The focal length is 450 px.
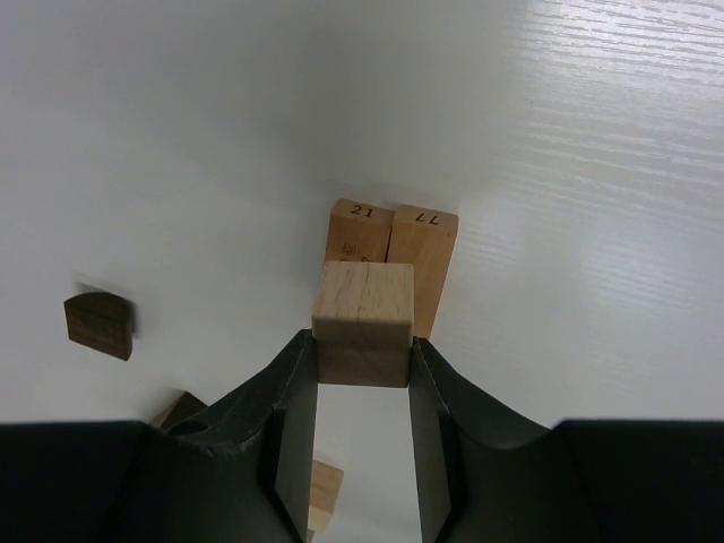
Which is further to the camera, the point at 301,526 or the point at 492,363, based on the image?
the point at 492,363

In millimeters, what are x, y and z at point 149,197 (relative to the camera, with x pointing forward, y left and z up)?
(202, 101, 36)

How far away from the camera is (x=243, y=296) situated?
224mm

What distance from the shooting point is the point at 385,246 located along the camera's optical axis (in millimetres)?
176

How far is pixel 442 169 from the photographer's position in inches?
6.57

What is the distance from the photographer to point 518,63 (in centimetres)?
14.2

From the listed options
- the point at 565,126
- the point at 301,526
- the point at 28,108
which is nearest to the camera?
the point at 301,526

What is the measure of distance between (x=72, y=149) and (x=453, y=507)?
8.46 inches

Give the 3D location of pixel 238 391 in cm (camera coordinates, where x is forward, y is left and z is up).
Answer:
(9.0, 2.7, -2.3)

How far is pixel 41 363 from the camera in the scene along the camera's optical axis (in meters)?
0.300

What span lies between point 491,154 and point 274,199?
3.55 inches

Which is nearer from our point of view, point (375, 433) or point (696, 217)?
point (696, 217)

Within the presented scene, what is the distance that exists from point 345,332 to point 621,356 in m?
0.138

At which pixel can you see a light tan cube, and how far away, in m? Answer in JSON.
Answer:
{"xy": [362, 307], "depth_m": 0.131}

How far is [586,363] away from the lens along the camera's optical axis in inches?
7.98

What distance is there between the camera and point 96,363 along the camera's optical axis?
11.24 inches

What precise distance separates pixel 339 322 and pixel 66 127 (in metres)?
0.159

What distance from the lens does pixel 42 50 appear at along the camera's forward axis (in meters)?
0.174
